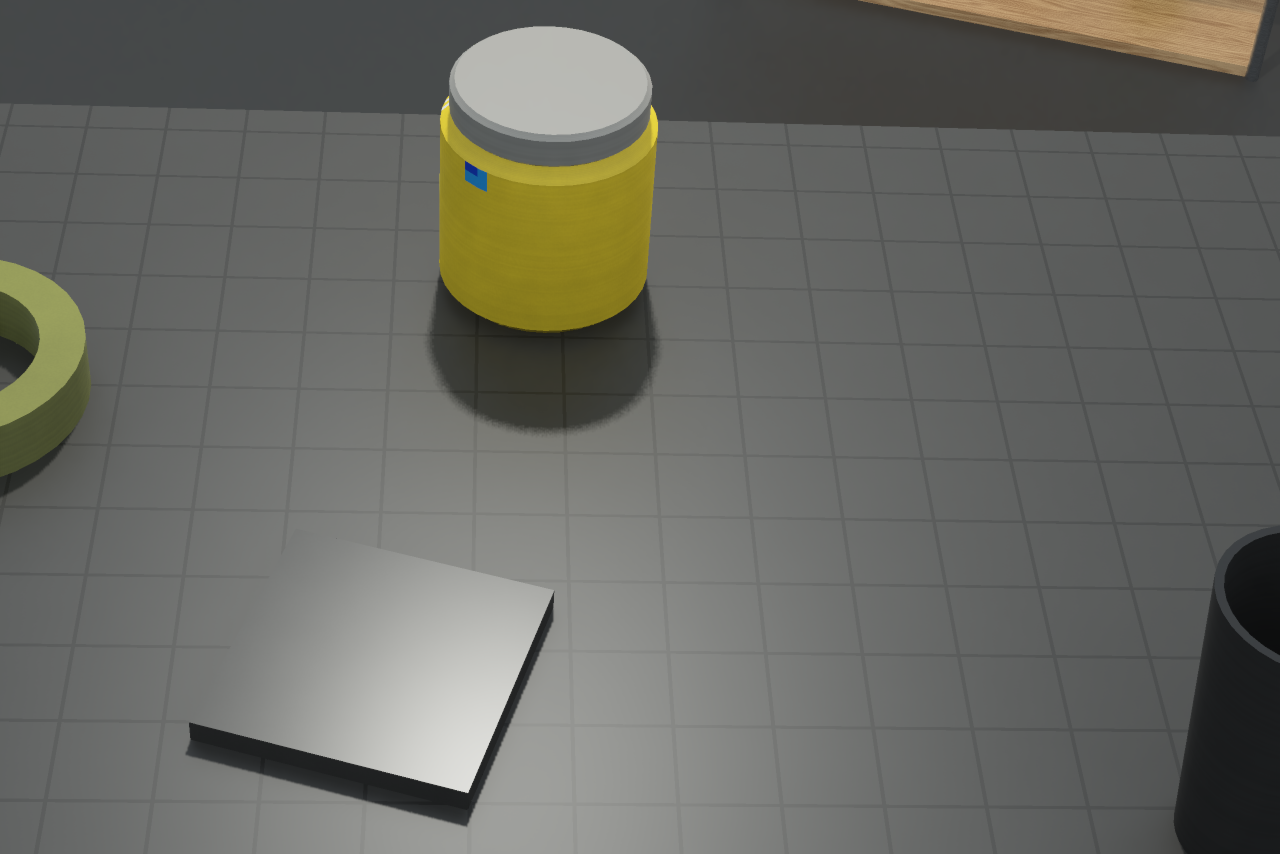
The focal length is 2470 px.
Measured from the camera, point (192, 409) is 955 mm away.
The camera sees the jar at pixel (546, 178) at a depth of 946 mm.
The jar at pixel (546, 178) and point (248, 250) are 155 mm apart.
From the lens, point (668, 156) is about 1099 mm away.
